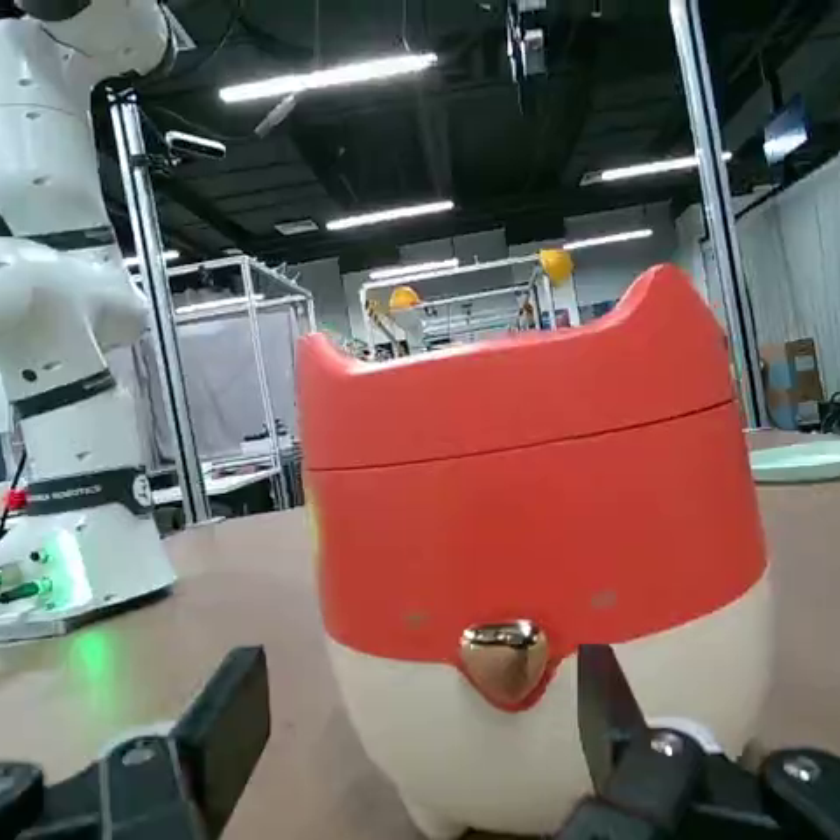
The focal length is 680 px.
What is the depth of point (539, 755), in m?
0.200
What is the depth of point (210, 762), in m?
0.111
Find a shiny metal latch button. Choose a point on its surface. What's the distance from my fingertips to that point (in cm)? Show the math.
Where the fingertips would meet: at (427, 660), depth ≈ 15.6 cm
Shiny metal latch button: at (504, 658), depth ≈ 19.1 cm
Forward = object depth − fingertip depth = 19.1 − 15.6 = 3.5 cm
Right of the fingertips ≈ 2.0 cm
Down from the fingertips ≈ 1.2 cm
Straight-line distance = √(forward² + right² + down²) = √(3.5² + 2.0² + 1.2²) = 4.2 cm
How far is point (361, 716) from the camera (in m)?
0.233
